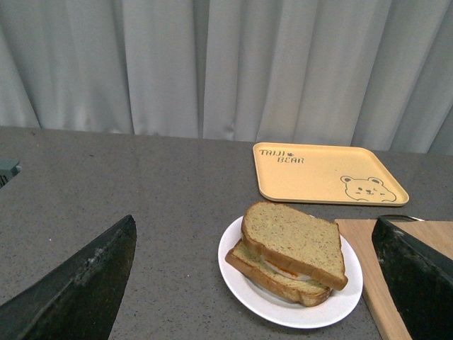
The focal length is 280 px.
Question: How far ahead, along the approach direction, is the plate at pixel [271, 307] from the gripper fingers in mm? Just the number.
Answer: 134

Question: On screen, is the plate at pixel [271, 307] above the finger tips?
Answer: no

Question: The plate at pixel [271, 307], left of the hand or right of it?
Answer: right

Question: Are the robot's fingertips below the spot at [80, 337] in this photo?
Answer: no

